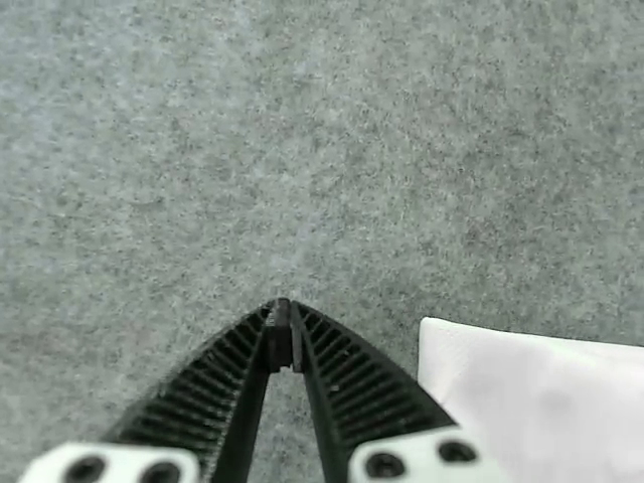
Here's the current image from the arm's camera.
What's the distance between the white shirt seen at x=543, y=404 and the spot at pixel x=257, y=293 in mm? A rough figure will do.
About 100mm
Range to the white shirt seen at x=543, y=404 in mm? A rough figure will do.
About 149mm
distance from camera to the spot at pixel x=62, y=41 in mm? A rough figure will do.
About 159mm
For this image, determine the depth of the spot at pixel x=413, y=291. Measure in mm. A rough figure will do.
About 161mm
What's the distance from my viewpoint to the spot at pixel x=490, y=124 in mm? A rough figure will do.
About 171mm
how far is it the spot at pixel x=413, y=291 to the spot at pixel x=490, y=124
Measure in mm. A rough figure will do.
About 69mm
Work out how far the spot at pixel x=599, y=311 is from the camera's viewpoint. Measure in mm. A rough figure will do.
About 167mm
